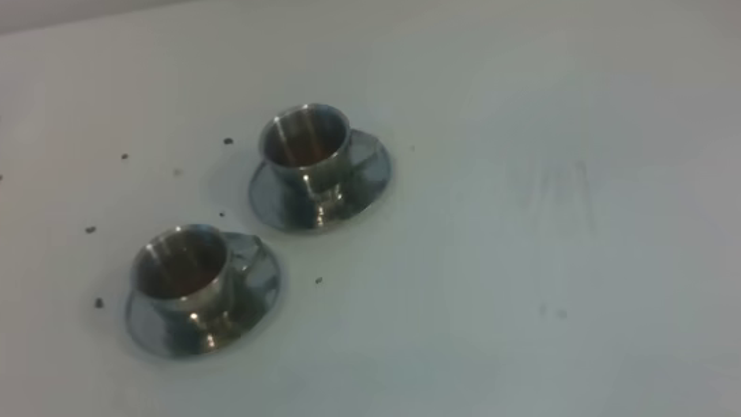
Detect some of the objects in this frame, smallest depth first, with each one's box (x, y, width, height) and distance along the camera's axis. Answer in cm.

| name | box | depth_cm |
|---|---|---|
| metal cup | [131, 224, 106, 105] | 49.6 |
| metal saucer | [125, 232, 156, 127] | 50.1 |
| metal cup | [260, 103, 94, 91] | 53.8 |
| metal saucer | [249, 129, 143, 103] | 54.6 |

